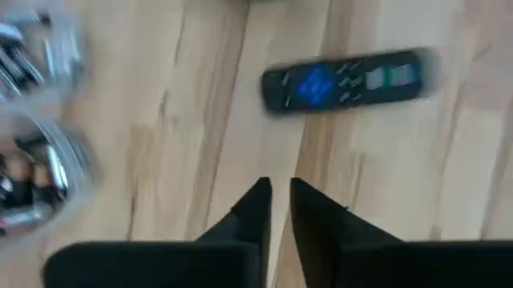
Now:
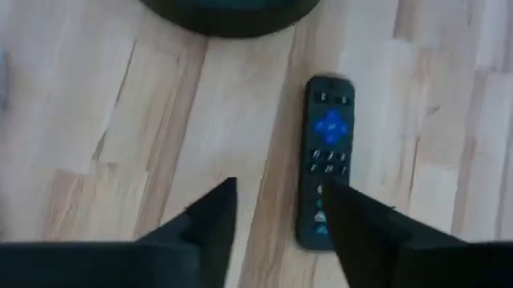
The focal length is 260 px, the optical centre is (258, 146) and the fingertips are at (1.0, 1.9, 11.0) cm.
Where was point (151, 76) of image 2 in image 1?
[202, 39]
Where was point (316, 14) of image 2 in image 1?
out of view
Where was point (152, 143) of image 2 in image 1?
[206, 98]
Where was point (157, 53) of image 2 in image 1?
[205, 18]
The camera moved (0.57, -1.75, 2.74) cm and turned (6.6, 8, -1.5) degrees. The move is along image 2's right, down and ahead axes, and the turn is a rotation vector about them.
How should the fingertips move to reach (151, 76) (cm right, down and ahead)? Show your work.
Match in image 1: (202, 39)
Lens distortion: small
With the camera's turn undone = (202, 39) rotated by (-6.6, -8, 1.5) degrees = (168, 67)
Disparity in x = 168 − 151 = 17 px
Pixels from centre = 168 − 258 = -90 px
Depth = (focal length × move right − pixels from centre × move ahead) ÷ disparity = (260 × 0.57 − (-90) × 2.74) ÷ 17 = (148.2 − (-246.6)) ÷ 17 = 394.8 ÷ 17 = 23.2 cm
Right of the camera = (x − centre x) × depth ÷ focal length = (151 − 258) × 23.2 ÷ 260 = -9.5 cm
Down from the camera = (y − centre y) × depth ÷ focal length = (76 − 146) × 23.2 ÷ 260 = -6.2 cm
Offset = (right, down, depth) − fingertips = (-9.5, -6.2, 23.2) − (1.0, 1.9, 11.0) = (-10.5, -8.1, 12.2) cm
Is that point where the fingertips would close? no
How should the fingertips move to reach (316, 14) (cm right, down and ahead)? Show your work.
Match in image 1: out of view, so can't triangulate
Depth by eye ≈ 26.6 cm
Right of the camera ≈ 6.0 cm
Down from the camera ≈ -13.7 cm
Offset = (right, down, depth) − fingertips = (6.0, -13.7, 26.6) − (1.0, 1.9, 11.0) = (5.0, -15.6, 15.6) cm
Is that point where the fingertips would close? no
